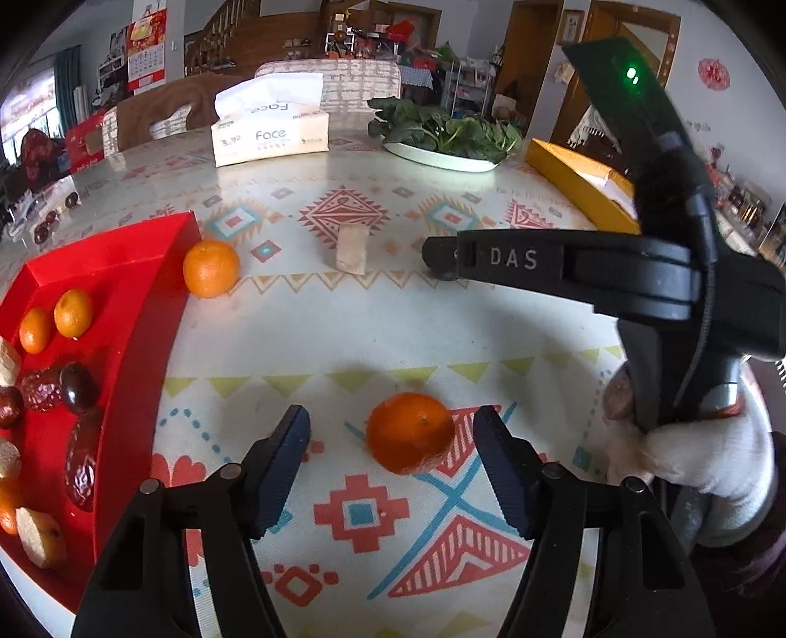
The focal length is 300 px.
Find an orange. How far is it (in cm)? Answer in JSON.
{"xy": [410, 430], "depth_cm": 10.2}
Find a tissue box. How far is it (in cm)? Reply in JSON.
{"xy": [276, 129], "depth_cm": 26.9}
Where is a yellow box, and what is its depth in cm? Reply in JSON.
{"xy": [560, 165], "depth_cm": 34.2}
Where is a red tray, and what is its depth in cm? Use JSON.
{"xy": [137, 317], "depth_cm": 10.2}
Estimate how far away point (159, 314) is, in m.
0.122
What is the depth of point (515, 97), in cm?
258.0
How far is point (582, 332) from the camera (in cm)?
18.3
